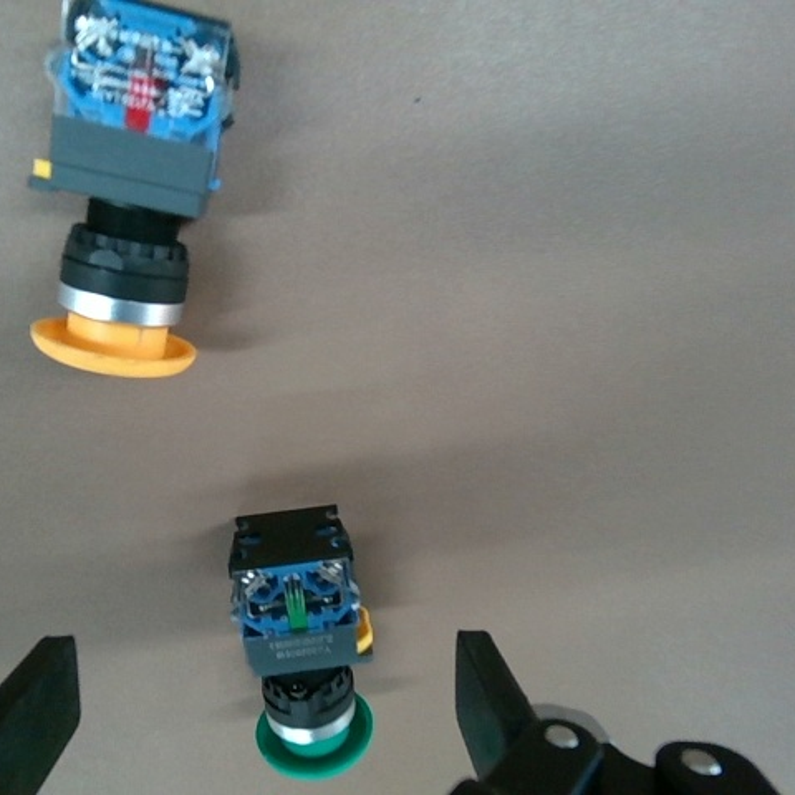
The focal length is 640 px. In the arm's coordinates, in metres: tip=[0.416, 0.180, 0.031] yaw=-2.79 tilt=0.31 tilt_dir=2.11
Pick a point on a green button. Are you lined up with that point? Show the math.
Green button: pixel (302, 646)
Where the gripper would land: (271, 602)
Offset right in the picture ≈ 0.008 m
Offset up in the picture ≈ -0.015 m
Picture right, in the arm's axes = (cos(yaw), sin(yaw)) = (cos(-2.79), sin(-2.79)) = (-0.939, -0.344)
Picture up, in the arm's axes = (-sin(yaw), cos(yaw)) = (0.344, -0.939)
Move = offset right × picture right + offset up × picture up = 0.008 × (-0.939, -0.344) + (-0.015) × (0.344, -0.939) = (-0.013, 0.011) m
New position = tip + move = (0.416, 0.180) + (-0.013, 0.011) = (0.403, 0.191) m
Distance to move = √((-0.013)² + 0.011²) = 0.017 m
Lined up (within 0.02 m)? 0.017 < 0.02, so yes
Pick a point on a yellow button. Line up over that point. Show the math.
Yellow button: pixel (125, 181)
Where the gripper would land: (271, 602)
Offset right in the picture ≈ -0.027 m
Offset up in the picture ≈ 0.113 m
Picture right, in the arm's axes = (cos(yaw), sin(yaw)) = (cos(-2.79), sin(-2.79)) = (-0.939, -0.344)
Picture up, in the arm's axes = (-sin(yaw), cos(yaw)) = (0.344, -0.939)
Move = offset right × picture right + offset up × picture up = -0.027 × (-0.939, -0.344) + 0.113 × (0.344, -0.939) = (0.064, -0.097) m
New position = tip + move = (0.416, 0.180) + (0.064, -0.097) = (0.480, 0.083) m
Distance to move = √(0.064² + (-0.097)²) = 0.116 m
Lined up before moving (within 0.02 m)? 0.116 ≥ 0.02, so no
